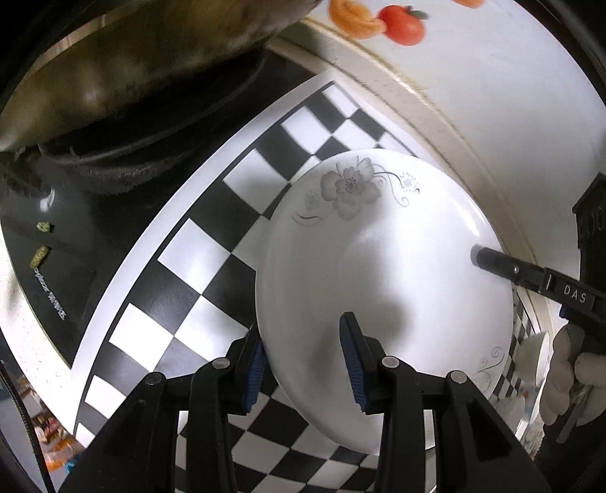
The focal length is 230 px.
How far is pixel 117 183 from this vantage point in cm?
13.1

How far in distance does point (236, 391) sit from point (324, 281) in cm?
8.6

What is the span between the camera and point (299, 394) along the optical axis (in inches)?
3.87

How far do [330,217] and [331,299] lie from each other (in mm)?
51

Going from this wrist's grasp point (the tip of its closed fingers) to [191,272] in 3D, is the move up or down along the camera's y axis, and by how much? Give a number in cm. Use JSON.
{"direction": "up", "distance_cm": 2.4}

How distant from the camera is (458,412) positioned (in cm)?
4.7

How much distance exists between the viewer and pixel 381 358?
0.08 meters

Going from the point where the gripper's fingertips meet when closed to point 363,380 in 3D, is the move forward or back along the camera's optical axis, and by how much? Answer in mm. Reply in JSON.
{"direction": "back", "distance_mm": 58}

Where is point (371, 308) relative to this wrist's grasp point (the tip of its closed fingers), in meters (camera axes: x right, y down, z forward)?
(0.046, 0.000, 0.020)

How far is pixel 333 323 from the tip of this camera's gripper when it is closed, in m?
0.02

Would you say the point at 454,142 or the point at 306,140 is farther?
the point at 454,142

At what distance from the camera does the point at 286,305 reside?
0.12m

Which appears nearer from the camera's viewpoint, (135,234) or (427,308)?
(135,234)

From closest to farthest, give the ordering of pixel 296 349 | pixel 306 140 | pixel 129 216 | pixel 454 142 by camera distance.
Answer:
pixel 296 349, pixel 129 216, pixel 306 140, pixel 454 142

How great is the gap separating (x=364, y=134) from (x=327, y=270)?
0.17 metres

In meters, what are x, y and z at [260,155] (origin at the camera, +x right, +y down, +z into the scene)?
(-0.037, -0.085, 0.178)

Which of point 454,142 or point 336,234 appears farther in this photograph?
point 454,142

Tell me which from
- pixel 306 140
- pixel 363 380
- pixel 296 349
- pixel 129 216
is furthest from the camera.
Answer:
pixel 306 140

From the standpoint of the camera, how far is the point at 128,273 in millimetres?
130

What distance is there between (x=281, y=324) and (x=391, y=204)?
0.362ft

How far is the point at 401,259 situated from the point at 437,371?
0.09 metres

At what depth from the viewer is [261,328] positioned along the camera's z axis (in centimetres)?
10.4

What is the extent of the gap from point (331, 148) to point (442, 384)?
0.21m

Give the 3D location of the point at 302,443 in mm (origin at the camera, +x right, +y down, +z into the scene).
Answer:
(-2, 159, 152)

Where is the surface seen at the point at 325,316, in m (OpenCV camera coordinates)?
(0.013, 0.036, 0.137)

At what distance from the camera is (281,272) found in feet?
0.38

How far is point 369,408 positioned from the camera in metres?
0.06
